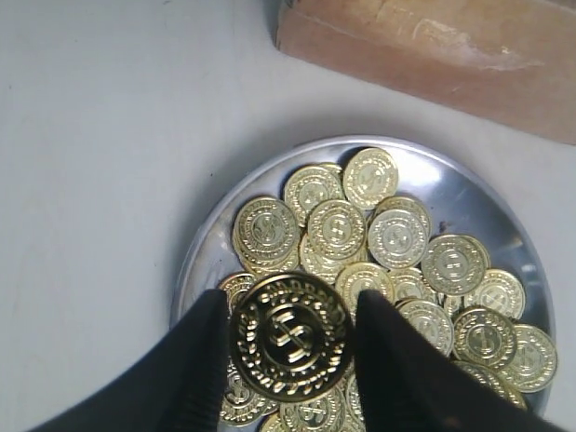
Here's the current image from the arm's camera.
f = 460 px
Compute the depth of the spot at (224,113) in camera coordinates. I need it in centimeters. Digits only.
25.9
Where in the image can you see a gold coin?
(290,338)
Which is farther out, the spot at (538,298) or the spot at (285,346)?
spot at (538,298)
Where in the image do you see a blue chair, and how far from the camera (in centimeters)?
not in this picture
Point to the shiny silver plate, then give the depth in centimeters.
(486,186), 25.9 centimetres
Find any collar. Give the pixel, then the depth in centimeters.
no collar in view
